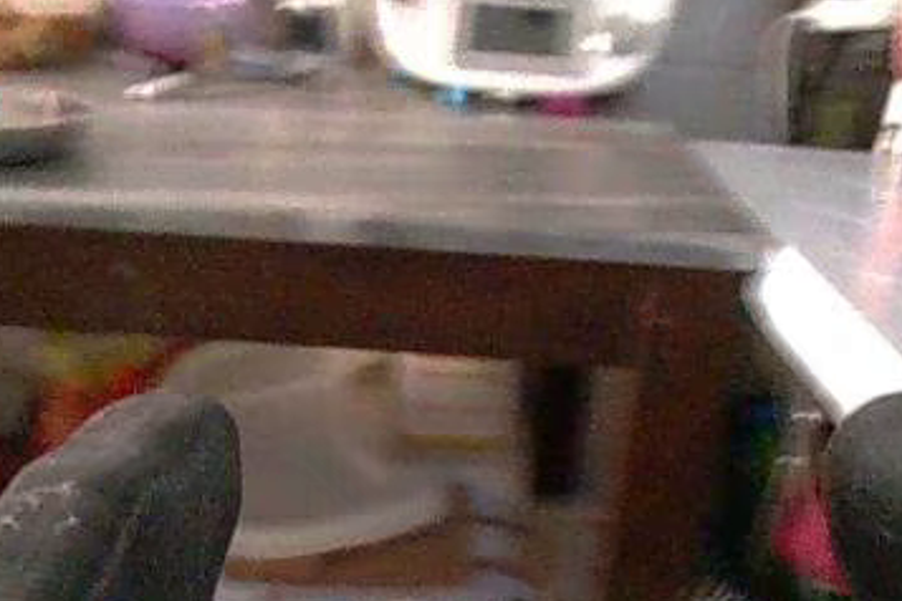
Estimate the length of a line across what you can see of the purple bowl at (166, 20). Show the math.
Real span ≈ 12.2 cm
Endpoints: (111, 11), (233, 31)
Apparent span = √((233 - 111)² + (31 - 11)²) = 124 px
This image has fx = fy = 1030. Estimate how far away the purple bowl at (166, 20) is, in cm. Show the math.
Distance = focal length × real span / apparent span = 1030 × 12.2 / 124 = 101.3 cm
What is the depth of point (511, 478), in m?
1.159
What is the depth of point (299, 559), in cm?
102.2
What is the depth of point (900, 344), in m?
0.444
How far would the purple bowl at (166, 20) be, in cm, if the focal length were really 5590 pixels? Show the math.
Distance = focal length × real span / apparent span = 5590 × 12.2 / 124 = 550.0 cm
